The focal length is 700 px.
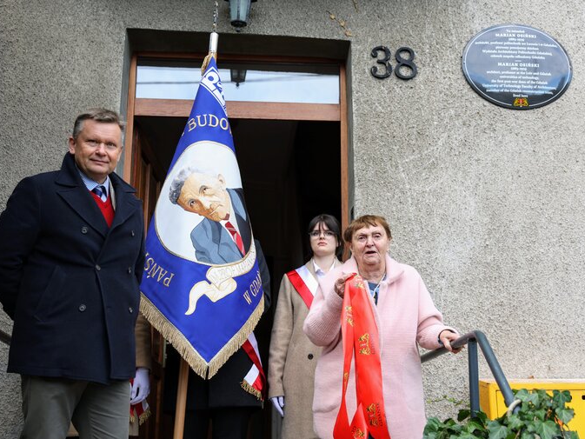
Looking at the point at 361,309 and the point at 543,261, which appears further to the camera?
the point at 543,261

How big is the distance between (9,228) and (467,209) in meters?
3.08

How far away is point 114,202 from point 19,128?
183cm

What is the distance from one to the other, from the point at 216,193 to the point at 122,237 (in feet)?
4.19

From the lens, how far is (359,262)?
358cm

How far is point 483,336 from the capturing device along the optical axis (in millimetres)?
3219

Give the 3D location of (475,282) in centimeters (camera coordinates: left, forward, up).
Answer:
(-125, 474, -43)

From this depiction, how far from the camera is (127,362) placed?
299 centimetres

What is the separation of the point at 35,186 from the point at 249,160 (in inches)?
225

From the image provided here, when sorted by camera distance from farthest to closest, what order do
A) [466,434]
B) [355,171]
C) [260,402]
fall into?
[355,171]
[260,402]
[466,434]

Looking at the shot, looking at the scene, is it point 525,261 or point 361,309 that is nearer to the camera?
point 361,309

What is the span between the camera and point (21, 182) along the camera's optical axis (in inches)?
119

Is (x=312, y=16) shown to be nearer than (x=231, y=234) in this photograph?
No

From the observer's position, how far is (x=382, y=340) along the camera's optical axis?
11.2 feet

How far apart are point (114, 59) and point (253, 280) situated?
1888 millimetres

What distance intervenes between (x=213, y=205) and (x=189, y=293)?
1.89 feet

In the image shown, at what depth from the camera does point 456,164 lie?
4.92 metres

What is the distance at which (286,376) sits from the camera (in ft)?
14.1

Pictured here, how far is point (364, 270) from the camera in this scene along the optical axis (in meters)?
3.56

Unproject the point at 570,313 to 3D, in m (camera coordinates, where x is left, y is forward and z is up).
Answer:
(-1.90, 4.73, -0.64)

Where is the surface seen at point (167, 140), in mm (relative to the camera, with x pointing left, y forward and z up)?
(1082, 6055, 684)

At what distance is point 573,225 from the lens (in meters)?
4.86

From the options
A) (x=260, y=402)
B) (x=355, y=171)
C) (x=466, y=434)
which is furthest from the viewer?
(x=355, y=171)
